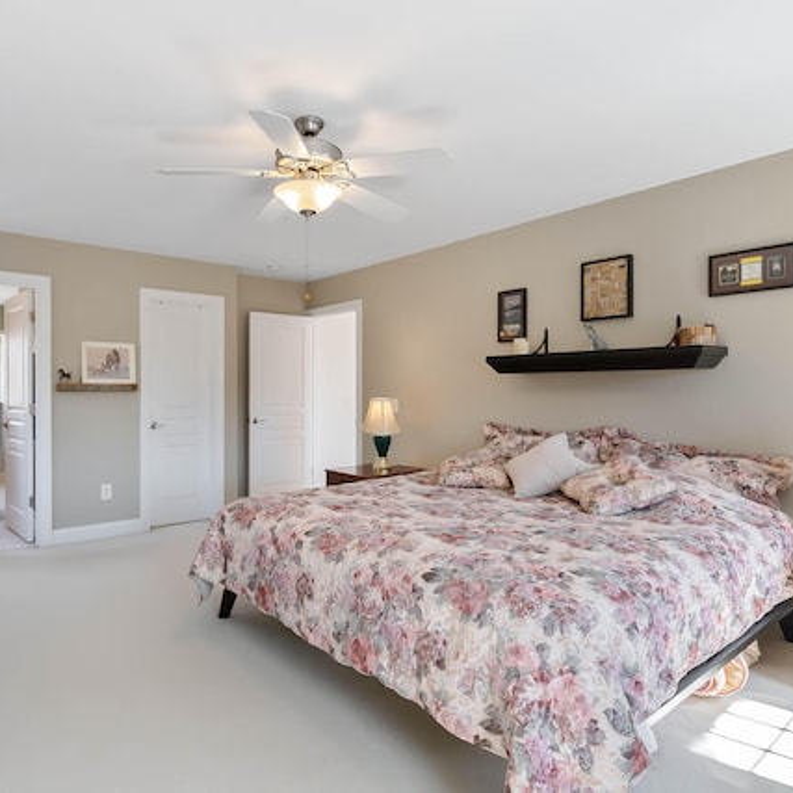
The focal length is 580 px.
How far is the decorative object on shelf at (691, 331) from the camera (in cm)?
301.0
